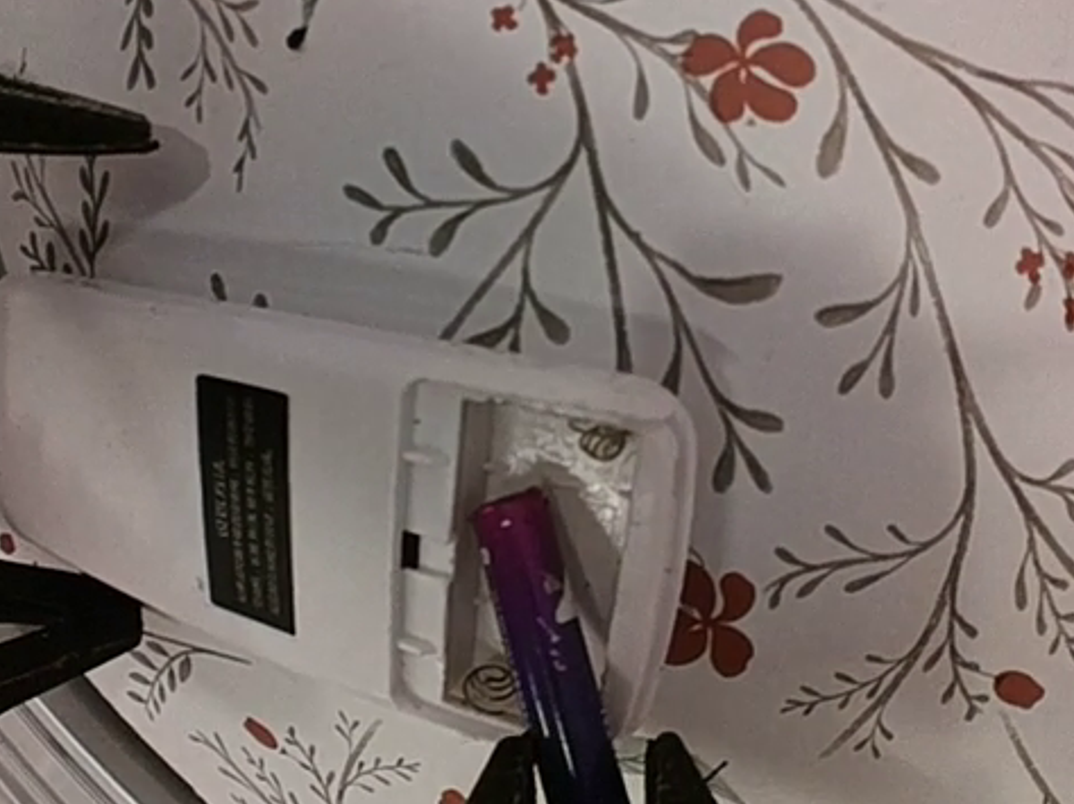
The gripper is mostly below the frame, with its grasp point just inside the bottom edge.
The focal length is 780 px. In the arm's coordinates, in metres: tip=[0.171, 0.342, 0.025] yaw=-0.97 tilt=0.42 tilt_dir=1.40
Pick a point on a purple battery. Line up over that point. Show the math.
Purple battery: at (515, 531)
Spot straight below the gripper: (621, 699)
Offset right in the image ≈ -0.010 m
Offset up in the image ≈ 0.032 m
Image right, in the arm's axes = (cos(yaw), sin(yaw)) = (cos(-0.97), sin(-0.97)) = (0.565, -0.825)
Image up, in the arm's axes = (-sin(yaw), cos(yaw)) = (0.825, 0.565)
Move = offset right * image right + offset up * image up = -0.010 * (0.565, -0.825) + 0.032 * (0.825, 0.565) = (0.021, 0.026) m
New position = tip + move = (0.171, 0.342) + (0.021, 0.026) = (0.192, 0.368) m
Distance to move = sqrt(0.021^2 + 0.026^2) = 0.033 m
Lined up already (within 0.02 m)? 0.033 >= 0.02, so no
